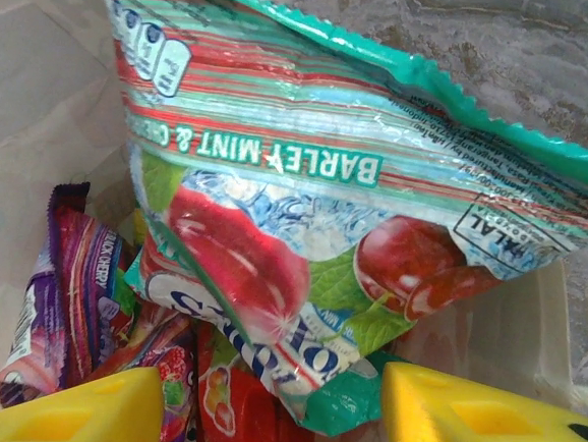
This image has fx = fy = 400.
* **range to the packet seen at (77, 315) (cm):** 15.7
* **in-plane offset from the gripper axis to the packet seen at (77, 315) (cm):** 7.7 to the left, then 2.5 down
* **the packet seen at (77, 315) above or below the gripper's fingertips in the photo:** above
